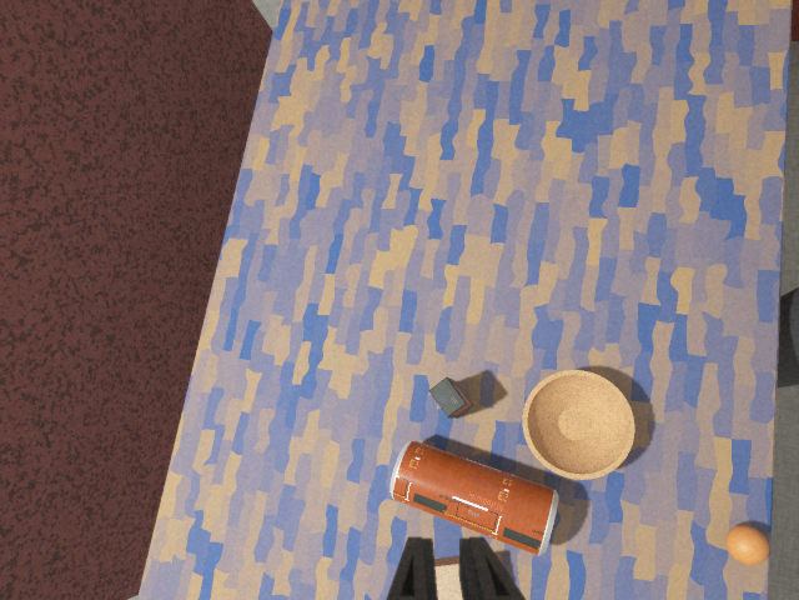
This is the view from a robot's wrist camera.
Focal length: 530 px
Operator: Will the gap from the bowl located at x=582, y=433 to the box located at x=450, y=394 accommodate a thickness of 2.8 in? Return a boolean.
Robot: false
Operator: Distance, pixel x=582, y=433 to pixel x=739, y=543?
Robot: ~5.2 in
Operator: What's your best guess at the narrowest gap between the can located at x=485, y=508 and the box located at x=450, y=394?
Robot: ~1.2 in
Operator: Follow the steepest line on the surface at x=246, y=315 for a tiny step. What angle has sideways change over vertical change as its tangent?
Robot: ~90°
